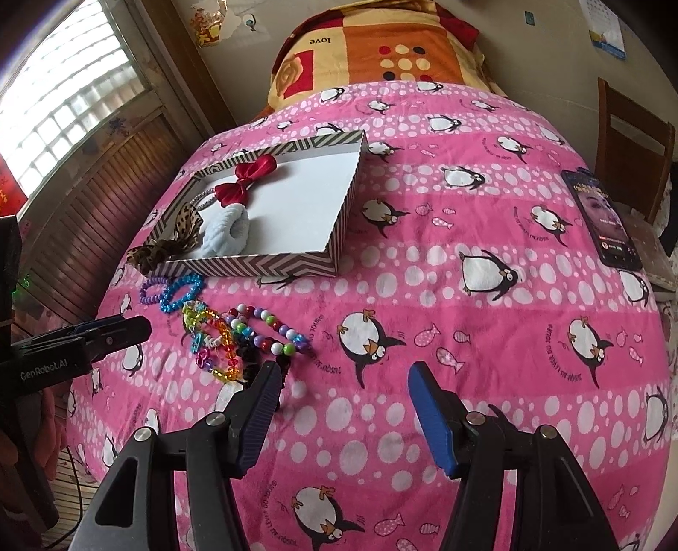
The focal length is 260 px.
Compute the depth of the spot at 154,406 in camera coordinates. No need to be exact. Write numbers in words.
twenty centimetres
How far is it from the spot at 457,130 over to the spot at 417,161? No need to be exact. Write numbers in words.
ten centimetres
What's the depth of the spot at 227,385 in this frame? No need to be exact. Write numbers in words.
twenty centimetres
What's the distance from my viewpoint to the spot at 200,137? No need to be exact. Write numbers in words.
seventy-three centimetres
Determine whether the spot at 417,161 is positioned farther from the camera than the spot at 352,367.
yes
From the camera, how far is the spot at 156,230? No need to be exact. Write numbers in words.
thirty-six centimetres
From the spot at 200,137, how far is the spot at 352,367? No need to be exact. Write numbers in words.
ninety-two centimetres
